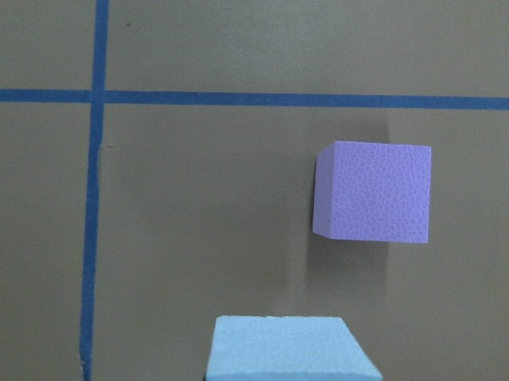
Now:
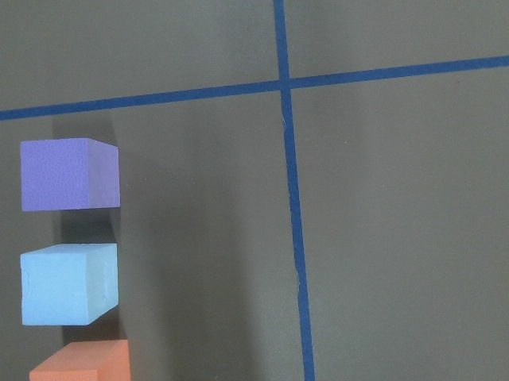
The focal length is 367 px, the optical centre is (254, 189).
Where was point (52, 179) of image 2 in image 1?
[379, 198]
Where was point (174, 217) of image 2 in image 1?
[458, 256]
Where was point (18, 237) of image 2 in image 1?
[245, 263]
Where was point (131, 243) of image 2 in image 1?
[399, 284]
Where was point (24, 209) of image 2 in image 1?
[333, 236]
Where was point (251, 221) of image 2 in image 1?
out of view
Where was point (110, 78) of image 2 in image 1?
[390, 69]
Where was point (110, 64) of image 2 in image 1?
[392, 51]
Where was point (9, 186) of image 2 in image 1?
[238, 192]
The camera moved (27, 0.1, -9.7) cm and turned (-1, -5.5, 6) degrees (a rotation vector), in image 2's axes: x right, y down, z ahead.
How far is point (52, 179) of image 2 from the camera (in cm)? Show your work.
Match in image 1: (379, 198)
Lens distortion: small
Without the rotation = (379, 198) rotated by (1, 5.5, -6) degrees = (420, 176)
Disparity in x = 420 - 52 = 368 px
Pixels from centre = 420 - 254 = 166 px
Depth = (focal length · move right - pixels from centre · move ahead) / disparity = (367 · 27 - 166 · (-9.7)) / 368 = (9909 - (-1610.2)) / 368 = 11519.2 / 368 = 31.3 cm
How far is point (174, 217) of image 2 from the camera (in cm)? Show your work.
Match in image 1: (458, 256)
Lens distortion: small
Without the rotation = (458, 256) rotated by (1, 5.5, -6) degrees = (512, 228)
Disparity in x = 512 - 174 = 338 px
Pixels from centre = 512 - 254 = 258 px
Depth = (focal length · move right - pixels from centre · move ahead) / disparity = (367 · 27 - 258 · (-9.7)) / 338 = (9909 - (-2502.6)) / 338 = 12411.6 / 338 = 36.7 cm
